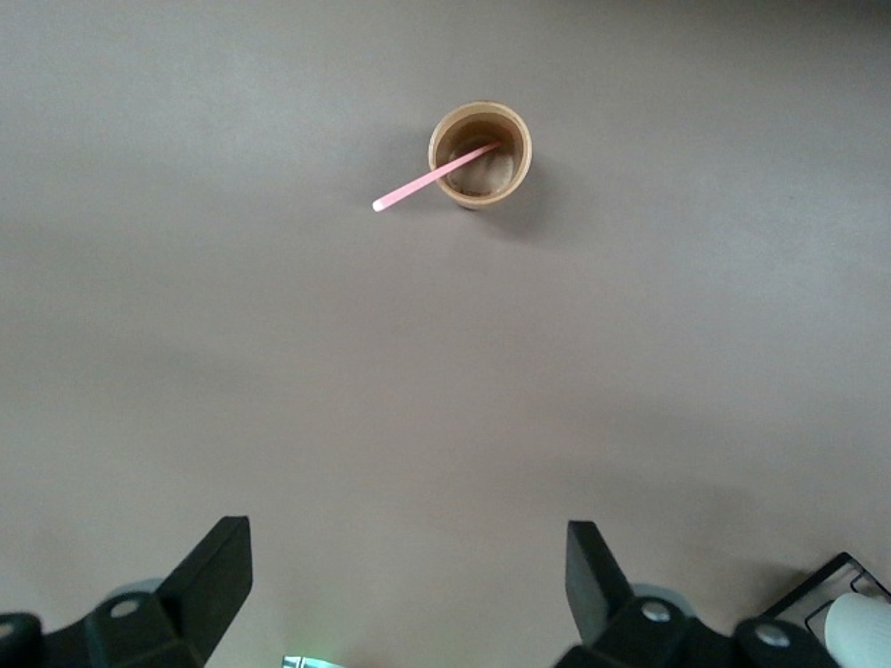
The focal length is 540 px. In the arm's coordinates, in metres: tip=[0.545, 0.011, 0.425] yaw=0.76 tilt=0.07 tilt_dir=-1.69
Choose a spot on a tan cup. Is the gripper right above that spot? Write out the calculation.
Tan cup: pixel (483, 181)
Spot straight below the gripper: (456, 328)
Error right in the picture: about 0.029 m
Error up in the picture: about 0.150 m
Picture right, in the arm's axes = (cos(yaw), sin(yaw)) = (cos(0.76), sin(0.76)) = (0.725, 0.689)
Picture up, in the arm's axes = (-sin(yaw), cos(yaw)) = (-0.689, 0.725)
Move = error right * picture right + error up * picture up = 0.029 * (0.725, 0.689) + 0.150 * (-0.689, 0.725) = (-0.082, 0.129) m
New position = tip + move = (0.545, 0.011) + (-0.082, 0.129) = (0.463, 0.140) m
Distance to move = sqrt((-0.082)^2 + 0.129^2) = 0.153 m
Lined up (within 0.02 m)? 0.153 >= 0.02, so no
